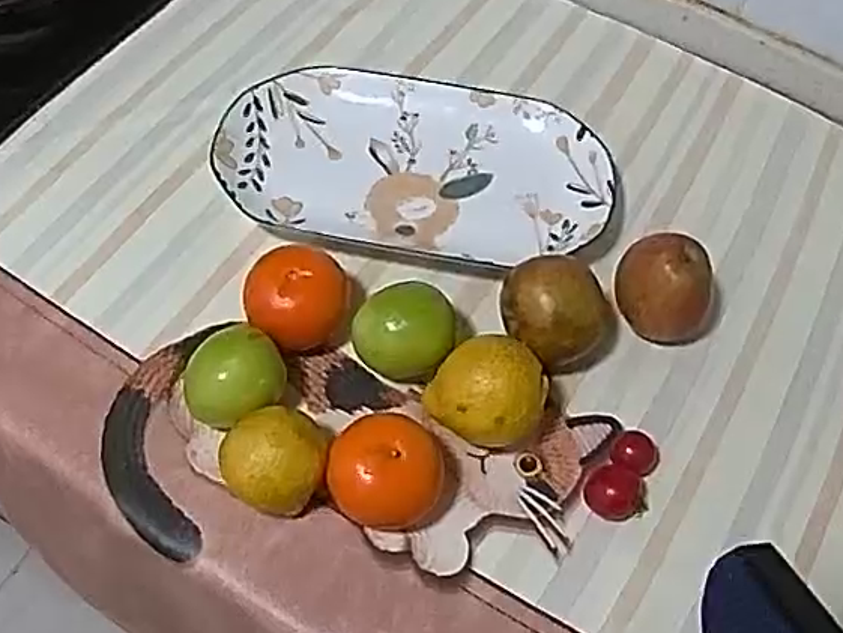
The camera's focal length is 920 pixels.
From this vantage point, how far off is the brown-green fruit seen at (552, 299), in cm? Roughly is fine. 51 cm
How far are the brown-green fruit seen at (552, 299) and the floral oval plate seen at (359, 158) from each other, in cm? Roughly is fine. 19 cm
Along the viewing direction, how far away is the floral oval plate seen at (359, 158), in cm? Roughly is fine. 64 cm
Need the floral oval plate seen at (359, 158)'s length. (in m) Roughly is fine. 0.28 m
